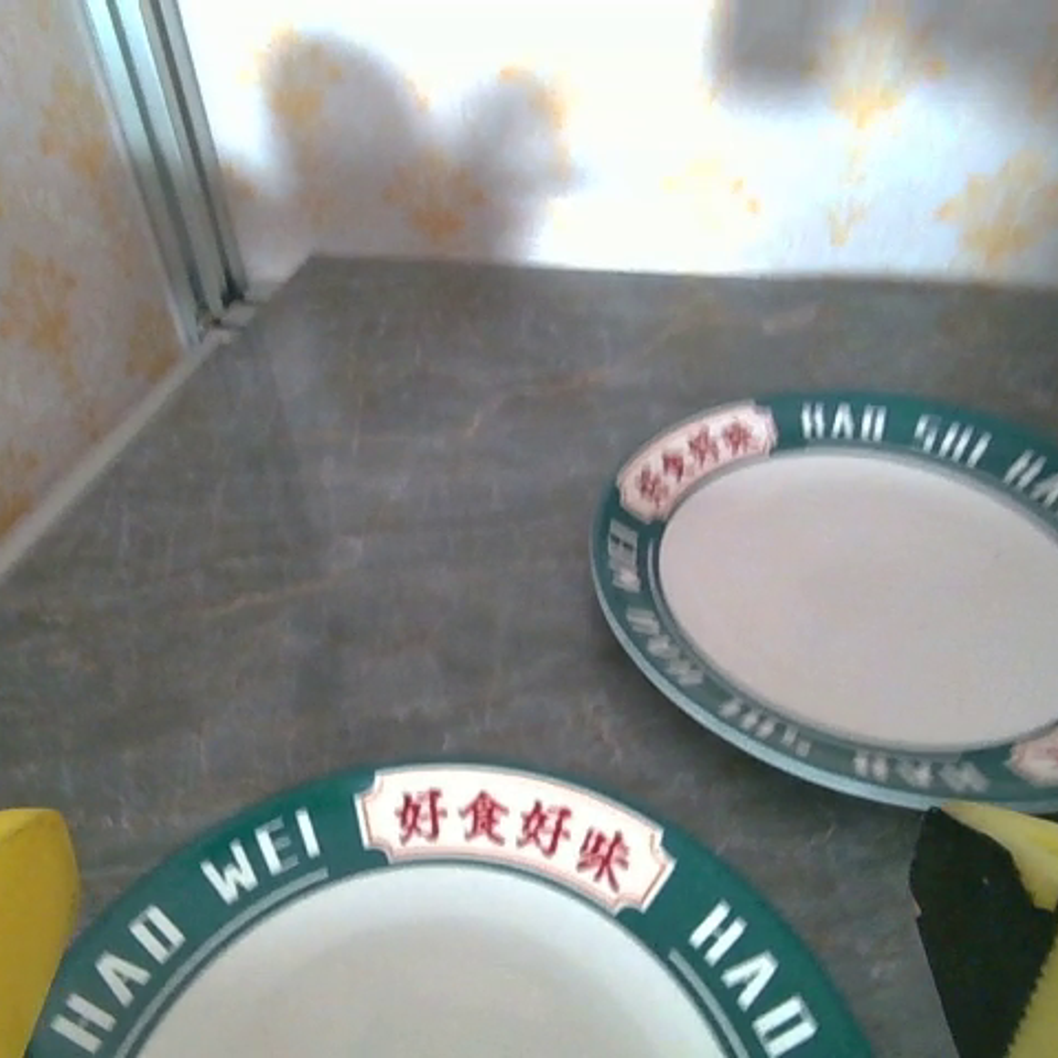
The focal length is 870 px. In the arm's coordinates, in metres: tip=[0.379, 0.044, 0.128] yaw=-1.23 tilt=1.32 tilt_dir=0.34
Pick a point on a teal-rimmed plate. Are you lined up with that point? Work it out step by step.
Teal-rimmed plate: at (439, 948)
Spot straight below the gripper: below the image
Gap right in the image ≈ -0.016 m
Gap up in the image ≈ 0.041 m
Image right, in the arm's axes = (cos(yaw), sin(yaw)) = (cos(-1.23), sin(-1.23)) = (0.334, -0.942)
Image up, in the arm's axes = (-sin(yaw), cos(yaw)) = (0.942, 0.334)
Move = gap right * image right + gap up * image up = -0.016 * (0.334, -0.942) + 0.041 * (0.942, 0.334) = (0.033, 0.029) m
Goal = tip + move = (0.379, 0.044) + (0.033, 0.029) = (0.412, 0.073) m
Length of the move = sqrt(0.033^2 + 0.029^2) = 0.044 m
Lined up (within 0.02 m)? 0.044 >= 0.02, so no
